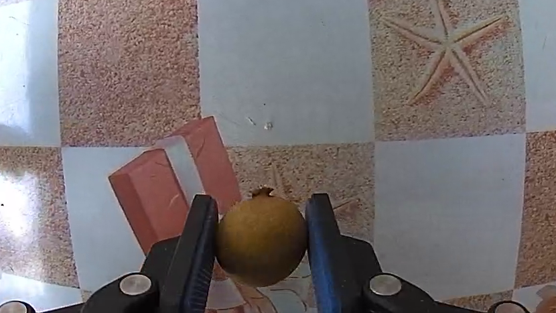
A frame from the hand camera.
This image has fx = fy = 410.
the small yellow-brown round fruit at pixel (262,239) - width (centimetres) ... 2.7
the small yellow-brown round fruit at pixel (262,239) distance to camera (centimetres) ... 10.8
